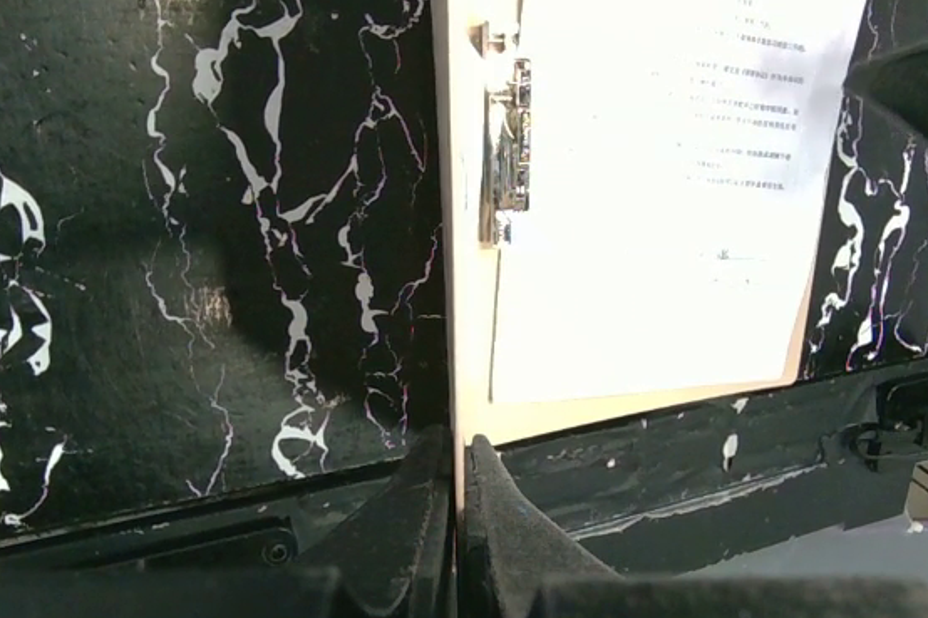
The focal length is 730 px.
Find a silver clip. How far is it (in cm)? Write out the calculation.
Position in the image: (508, 67)
Edge pixels: (505, 29), (505, 243)
Size in pixels = 243 − 29 = 214 px
True size ≈ 9.6 cm
Distance from the camera = focal length × true size ÷ size in pixels = 730 × 9.6 ÷ 214 = 32.7 cm
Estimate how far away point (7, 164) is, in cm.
27.0
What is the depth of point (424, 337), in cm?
35.7
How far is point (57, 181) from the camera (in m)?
0.28
